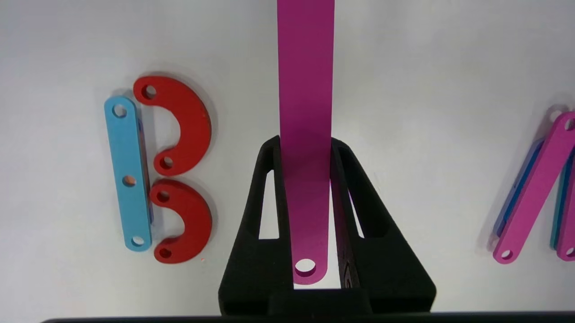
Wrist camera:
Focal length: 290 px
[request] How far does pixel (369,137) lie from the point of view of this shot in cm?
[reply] around 21.5 cm
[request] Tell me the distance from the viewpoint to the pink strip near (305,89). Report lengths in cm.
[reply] around 10.8 cm
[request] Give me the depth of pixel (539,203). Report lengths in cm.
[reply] around 22.6 cm
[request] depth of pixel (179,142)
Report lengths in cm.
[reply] around 20.3 cm
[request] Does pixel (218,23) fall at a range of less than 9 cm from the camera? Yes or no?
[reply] no
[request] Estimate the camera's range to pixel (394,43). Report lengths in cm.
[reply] around 19.6 cm
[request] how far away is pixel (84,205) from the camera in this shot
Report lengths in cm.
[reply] around 22.5 cm
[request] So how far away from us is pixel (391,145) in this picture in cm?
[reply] around 21.8 cm
